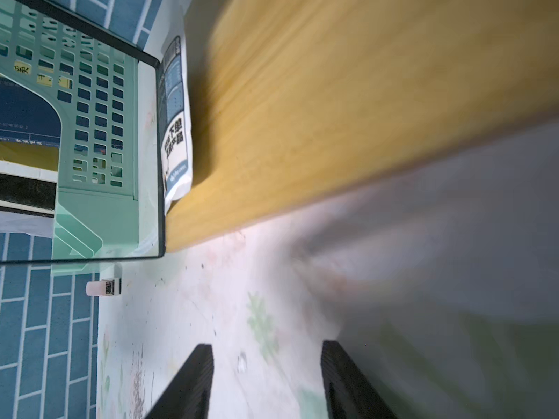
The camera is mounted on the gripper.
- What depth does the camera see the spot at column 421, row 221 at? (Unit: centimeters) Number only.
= 8.2
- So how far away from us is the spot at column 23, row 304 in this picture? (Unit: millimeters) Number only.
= 477
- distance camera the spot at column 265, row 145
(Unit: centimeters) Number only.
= 12.5
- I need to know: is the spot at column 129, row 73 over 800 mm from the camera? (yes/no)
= No.
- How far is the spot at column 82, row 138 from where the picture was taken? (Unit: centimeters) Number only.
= 30.0
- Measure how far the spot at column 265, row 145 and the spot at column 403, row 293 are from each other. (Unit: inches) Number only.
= 3.4
